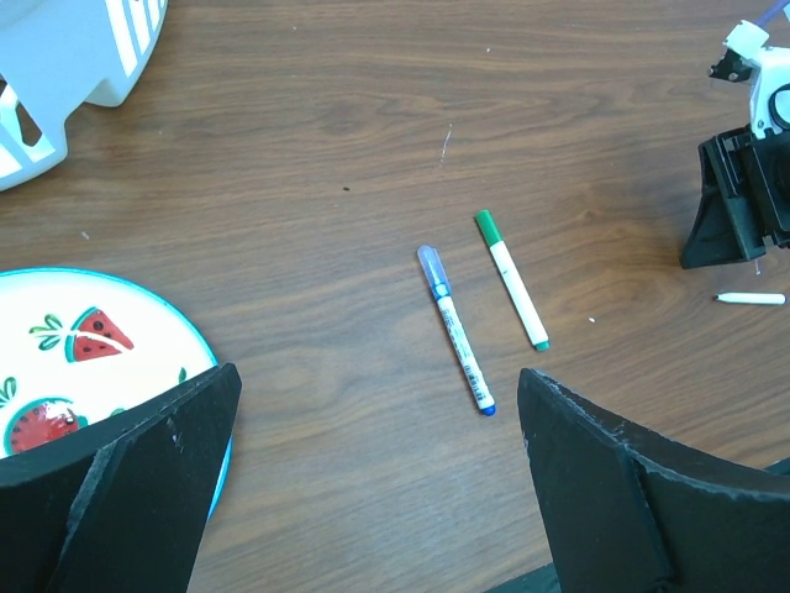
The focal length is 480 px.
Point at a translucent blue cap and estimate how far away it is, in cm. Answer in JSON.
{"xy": [428, 256], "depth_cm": 37.0}
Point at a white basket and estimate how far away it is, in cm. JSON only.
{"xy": [69, 52], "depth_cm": 25.9}
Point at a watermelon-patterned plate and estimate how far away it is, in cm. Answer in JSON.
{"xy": [91, 345], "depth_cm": 29.2}
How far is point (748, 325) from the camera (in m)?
0.450
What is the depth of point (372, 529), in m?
0.316
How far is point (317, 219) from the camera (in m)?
0.363
